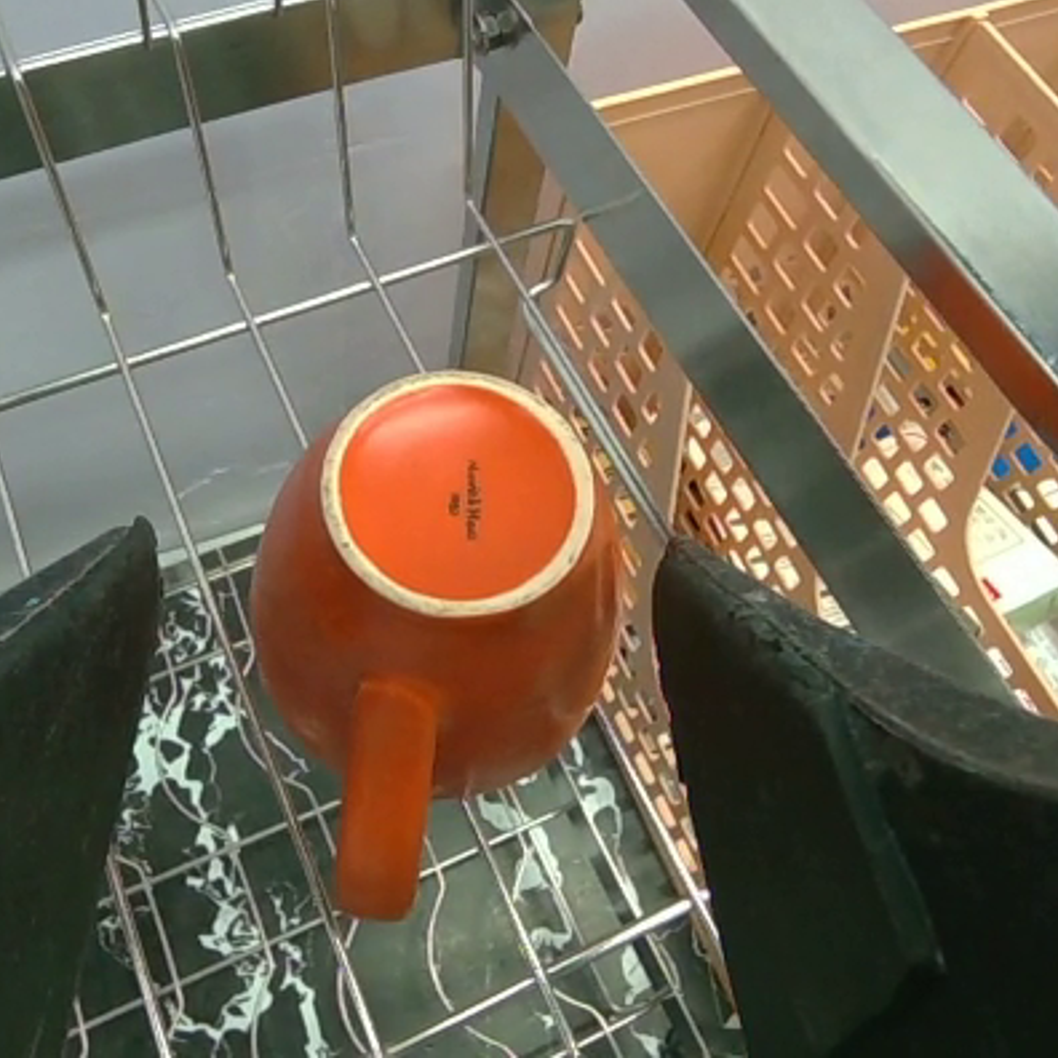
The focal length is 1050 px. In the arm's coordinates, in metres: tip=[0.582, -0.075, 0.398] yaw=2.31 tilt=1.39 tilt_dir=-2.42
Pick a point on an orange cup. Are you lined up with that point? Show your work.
Orange cup: pixel (447, 581)
Spot straight below the gripper: (400, 556)
Offset right in the image ≈ 0.006 m
Offset up in the image ≈ -0.005 m
Image right, in the arm's axes = (cos(yaw), sin(yaw)) = (cos(2.31), sin(2.31)) = (-0.674, 0.739)
Image up, in the arm's axes = (-sin(yaw), cos(yaw)) = (-0.739, -0.674)
Move = offset right × image right + offset up × image up = 0.006 × (-0.674, 0.739) + (-0.005) × (-0.739, -0.674) = (0.000, 0.008) m
Target = tip + move = (0.582, -0.075) + (0.000, 0.008) = (0.582, -0.067) m
Distance to move = √(0.000² + 0.008²) = 0.008 m
Lined up (within 0.02 m)? 0.008 < 0.02, so yes
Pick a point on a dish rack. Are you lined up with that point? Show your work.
Dish rack: pixel (861, 177)
Spot straight below the gripper: (400, 556)
Offset right in the image ≈ 0.072 m
Offset up in the image ≈ 0.059 m
Image right, in the arm's axes = (cos(yaw), sin(yaw)) = (cos(2.31), sin(2.31)) = (-0.674, 0.739)
Image up, in the arm's axes = (-sin(yaw), cos(yaw)) = (-0.739, -0.674)
Move = offset right × image right + offset up × image up = 0.072 × (-0.674, 0.739) + 0.059 × (-0.739, -0.674) = (-0.092, 0.013) m
Target = tip + move = (0.582, -0.075) + (-0.092, 0.013) = (0.490, -0.062) m
Distance to move = √((-0.092)² + 0.013²) = 0.093 m
Lined up (within 0.02 m)? 0.093 ≥ 0.02, so no
